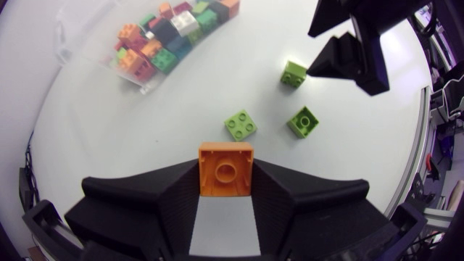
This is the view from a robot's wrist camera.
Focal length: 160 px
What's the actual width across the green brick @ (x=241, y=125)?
30mm.
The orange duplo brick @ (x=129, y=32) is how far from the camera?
132mm.
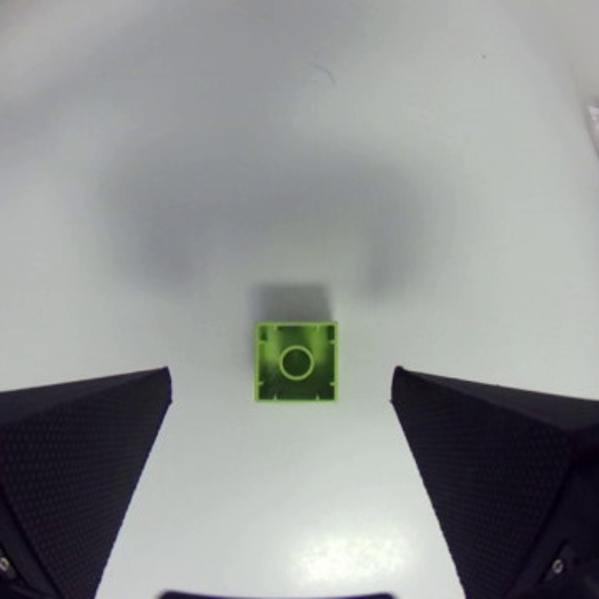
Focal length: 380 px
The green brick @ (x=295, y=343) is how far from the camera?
151mm.
